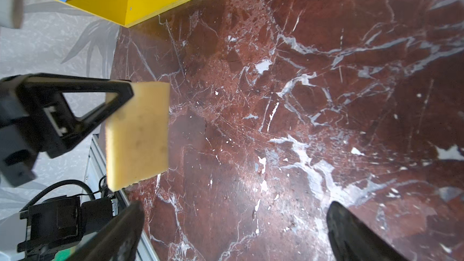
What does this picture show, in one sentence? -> A close view from a gripper's camera shows a veined, stone-like surface with a pale block and black mechanical parts on the left.
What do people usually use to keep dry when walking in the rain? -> An umbrella
Can you estimate how long the pale yellow sponge at [137, 134] is? -> It comes to about 11.0 cm.
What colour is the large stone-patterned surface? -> It is reddish-brown with whitish veins.
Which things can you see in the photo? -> There is a stone-patterned surface, a pale block, black mechanical parts, a cable and part of a bright yellow object.
